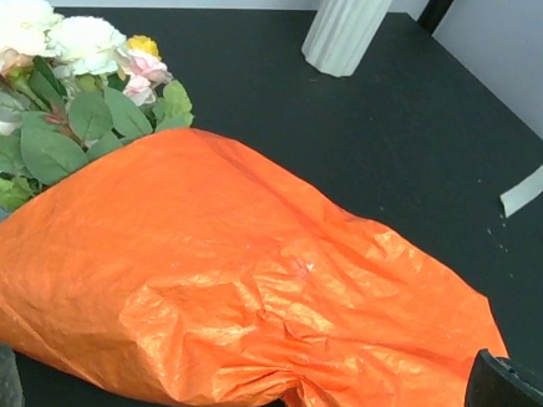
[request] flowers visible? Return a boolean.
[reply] True
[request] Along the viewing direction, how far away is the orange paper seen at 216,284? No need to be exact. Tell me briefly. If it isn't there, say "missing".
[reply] I'd say 304 millimetres.
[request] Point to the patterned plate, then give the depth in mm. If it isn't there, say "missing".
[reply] missing
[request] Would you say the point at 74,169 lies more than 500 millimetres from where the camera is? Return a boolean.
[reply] False
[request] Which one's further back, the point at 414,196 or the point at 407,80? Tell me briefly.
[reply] The point at 407,80.
